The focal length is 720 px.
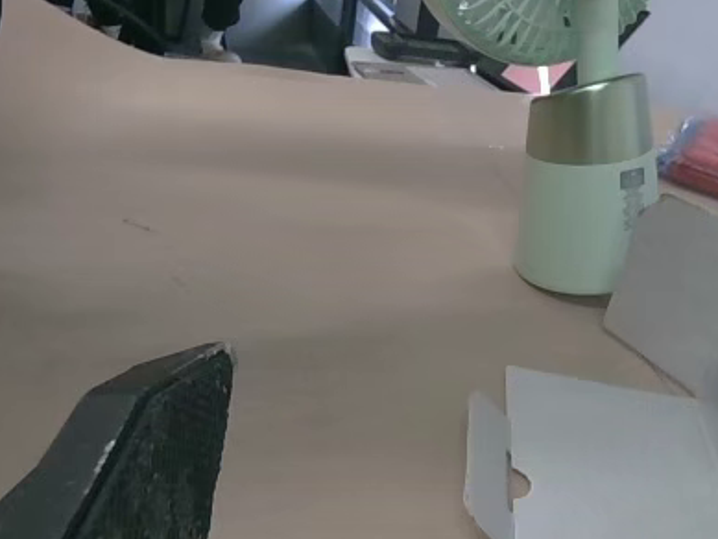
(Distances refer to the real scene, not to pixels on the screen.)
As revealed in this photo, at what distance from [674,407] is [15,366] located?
0.867 feet

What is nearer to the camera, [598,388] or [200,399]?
[200,399]

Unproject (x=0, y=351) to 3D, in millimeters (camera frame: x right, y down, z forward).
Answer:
(-133, 31, 282)

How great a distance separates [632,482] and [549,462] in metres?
0.03

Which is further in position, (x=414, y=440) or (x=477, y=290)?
(x=477, y=290)

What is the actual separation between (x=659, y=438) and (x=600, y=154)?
0.14 meters

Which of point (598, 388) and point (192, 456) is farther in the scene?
point (598, 388)

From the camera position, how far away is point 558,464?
0.26m

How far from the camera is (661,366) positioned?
12.82 inches

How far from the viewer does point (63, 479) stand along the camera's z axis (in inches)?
2.63

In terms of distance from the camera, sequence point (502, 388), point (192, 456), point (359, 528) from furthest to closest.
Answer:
point (502, 388) > point (359, 528) > point (192, 456)

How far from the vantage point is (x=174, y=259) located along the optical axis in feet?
1.17

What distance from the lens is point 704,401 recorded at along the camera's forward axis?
0.31 meters

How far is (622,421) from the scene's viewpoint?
11.37 inches

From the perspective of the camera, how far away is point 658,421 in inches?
11.50

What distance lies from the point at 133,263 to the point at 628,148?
0.804 ft

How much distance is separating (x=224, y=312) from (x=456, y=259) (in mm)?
137

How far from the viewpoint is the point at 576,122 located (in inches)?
13.84

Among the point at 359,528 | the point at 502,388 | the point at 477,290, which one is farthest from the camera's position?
the point at 477,290

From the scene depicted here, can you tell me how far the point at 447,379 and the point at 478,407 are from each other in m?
0.02

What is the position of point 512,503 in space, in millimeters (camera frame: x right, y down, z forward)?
(52, 80, 243)

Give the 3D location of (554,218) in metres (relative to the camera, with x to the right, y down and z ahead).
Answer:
(0.102, -0.026, 0.372)

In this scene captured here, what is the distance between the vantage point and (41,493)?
66mm
